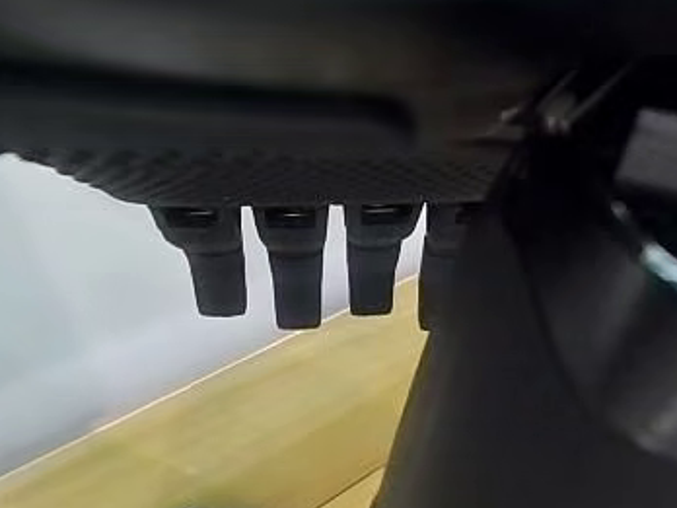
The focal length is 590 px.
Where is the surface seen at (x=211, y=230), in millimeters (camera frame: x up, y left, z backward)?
(5, 27, -127)

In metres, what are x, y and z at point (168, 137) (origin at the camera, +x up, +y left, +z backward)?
(0.012, 0.018, -0.063)

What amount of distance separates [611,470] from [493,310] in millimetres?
18

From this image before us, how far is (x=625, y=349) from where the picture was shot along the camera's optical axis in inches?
2.02

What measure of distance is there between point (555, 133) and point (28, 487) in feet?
0.716

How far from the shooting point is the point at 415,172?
7.5 cm

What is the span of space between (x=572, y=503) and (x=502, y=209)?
0.029 meters

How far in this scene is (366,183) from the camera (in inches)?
3.27

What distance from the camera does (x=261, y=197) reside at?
0.301 ft

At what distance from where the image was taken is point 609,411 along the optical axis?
0.171ft

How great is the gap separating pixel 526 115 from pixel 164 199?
5.6 cm

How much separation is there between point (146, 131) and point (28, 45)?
0.042ft

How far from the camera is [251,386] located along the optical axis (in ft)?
0.805

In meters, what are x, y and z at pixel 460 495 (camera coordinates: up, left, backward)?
(-0.026, -0.013, -0.064)

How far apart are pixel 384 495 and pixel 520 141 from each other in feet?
0.159

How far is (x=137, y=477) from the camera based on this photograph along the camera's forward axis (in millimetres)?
218

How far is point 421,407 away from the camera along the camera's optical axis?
0.231ft

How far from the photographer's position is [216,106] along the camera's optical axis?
0.060 m
